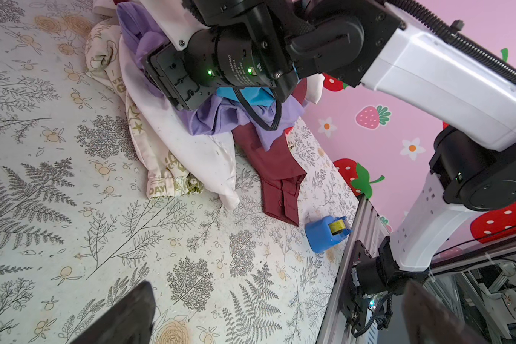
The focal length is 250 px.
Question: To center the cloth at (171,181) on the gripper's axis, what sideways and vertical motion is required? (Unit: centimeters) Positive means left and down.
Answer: (14.3, 10.0)

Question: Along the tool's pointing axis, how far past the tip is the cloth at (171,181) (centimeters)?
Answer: 22.0

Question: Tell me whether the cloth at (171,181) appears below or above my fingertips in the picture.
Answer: above

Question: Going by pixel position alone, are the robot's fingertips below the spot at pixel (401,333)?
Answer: no

